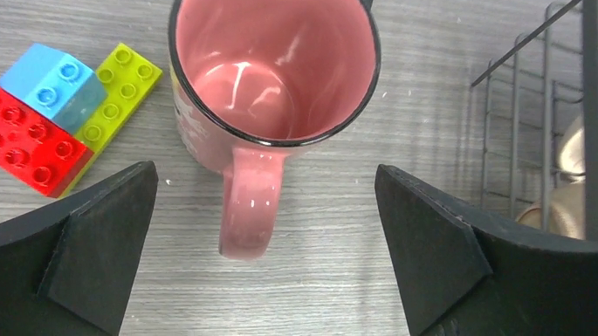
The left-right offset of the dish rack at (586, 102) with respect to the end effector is 162 mm right.
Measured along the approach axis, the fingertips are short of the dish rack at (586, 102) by 48 mm.
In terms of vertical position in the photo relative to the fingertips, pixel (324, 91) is further up.
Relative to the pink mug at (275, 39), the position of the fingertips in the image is lower.
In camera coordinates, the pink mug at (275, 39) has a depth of 216 mm.
